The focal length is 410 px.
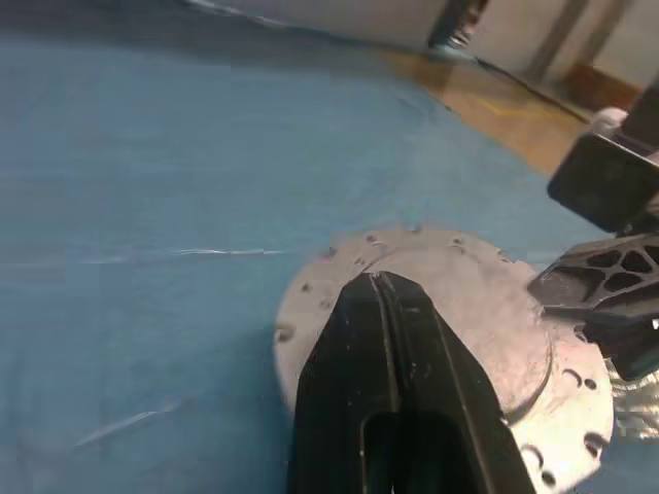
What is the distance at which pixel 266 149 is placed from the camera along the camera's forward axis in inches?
10.91

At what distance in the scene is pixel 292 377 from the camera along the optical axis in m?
0.092

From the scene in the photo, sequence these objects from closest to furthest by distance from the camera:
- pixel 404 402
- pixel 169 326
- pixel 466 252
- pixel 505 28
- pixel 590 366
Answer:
pixel 404 402 < pixel 590 366 < pixel 466 252 < pixel 169 326 < pixel 505 28

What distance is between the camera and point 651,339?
0.123 m

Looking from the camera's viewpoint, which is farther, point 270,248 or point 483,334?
point 270,248

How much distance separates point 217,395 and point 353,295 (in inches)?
3.15

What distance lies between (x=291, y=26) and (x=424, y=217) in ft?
1.481

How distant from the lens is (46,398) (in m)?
0.120

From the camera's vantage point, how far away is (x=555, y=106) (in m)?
0.735

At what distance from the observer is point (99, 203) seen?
0.623 feet

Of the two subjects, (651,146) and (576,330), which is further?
(651,146)

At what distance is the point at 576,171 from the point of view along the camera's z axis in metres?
0.177

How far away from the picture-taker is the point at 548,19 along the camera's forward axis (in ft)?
2.724

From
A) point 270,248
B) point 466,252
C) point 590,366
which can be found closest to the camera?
point 590,366

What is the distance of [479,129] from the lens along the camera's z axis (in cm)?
46.5

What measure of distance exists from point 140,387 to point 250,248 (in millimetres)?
84

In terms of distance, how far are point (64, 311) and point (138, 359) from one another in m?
0.034

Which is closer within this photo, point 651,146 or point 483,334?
point 483,334

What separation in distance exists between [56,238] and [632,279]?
0.696 ft

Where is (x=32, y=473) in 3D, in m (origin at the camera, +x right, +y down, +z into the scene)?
(-0.079, 0.060, 0.105)

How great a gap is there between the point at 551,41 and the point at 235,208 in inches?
36.90

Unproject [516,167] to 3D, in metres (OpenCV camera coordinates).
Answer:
(0.188, -0.082, 0.405)

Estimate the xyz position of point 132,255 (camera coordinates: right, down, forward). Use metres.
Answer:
(-0.085, 0.003, 0.172)
